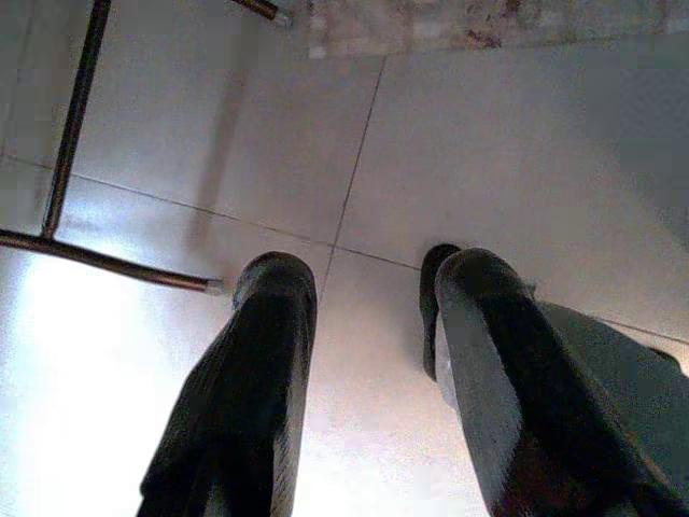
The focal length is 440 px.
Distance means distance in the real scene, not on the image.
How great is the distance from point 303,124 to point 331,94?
0.197 feet

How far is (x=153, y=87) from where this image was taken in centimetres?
66.9

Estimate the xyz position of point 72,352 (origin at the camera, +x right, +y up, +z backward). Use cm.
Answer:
(-45.1, -15.6, -71.7)

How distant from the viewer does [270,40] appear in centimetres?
64.8

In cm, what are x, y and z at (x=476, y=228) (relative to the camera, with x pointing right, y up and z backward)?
(18.5, 4.1, -62.6)

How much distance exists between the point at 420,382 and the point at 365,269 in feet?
0.602

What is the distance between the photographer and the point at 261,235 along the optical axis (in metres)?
0.668

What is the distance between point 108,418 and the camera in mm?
714

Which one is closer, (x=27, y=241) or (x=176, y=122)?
(x=27, y=241)

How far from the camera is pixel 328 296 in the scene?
2.154 ft

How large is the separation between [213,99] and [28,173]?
318 millimetres

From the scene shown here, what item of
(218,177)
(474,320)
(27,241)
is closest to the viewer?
(474,320)

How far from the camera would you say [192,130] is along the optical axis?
26.37 inches

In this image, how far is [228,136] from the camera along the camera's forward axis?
2.181ft

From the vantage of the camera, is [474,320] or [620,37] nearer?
[474,320]

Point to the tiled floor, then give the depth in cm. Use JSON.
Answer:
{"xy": [483, 139], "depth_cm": 62.2}

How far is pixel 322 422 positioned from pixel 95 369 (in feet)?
1.257

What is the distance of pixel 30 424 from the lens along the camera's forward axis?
0.732 m
